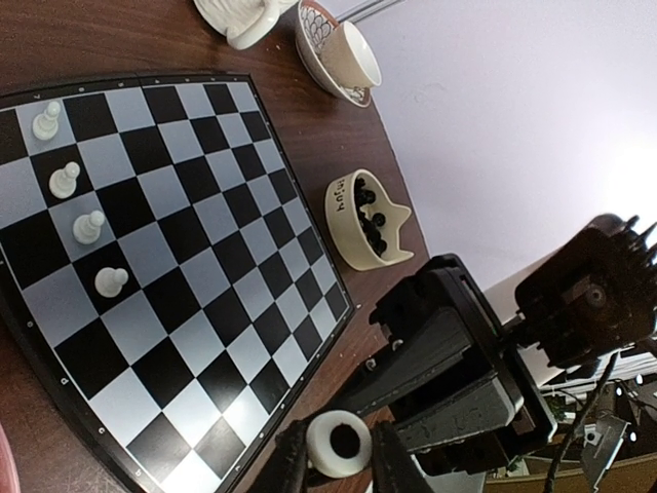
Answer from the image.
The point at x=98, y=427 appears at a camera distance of 5 in.
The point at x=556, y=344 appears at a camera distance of 4 in.
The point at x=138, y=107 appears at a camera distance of 8 in.
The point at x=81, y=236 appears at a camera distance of 6 in.
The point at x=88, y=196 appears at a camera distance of 6 in.
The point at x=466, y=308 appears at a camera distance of 5 in.
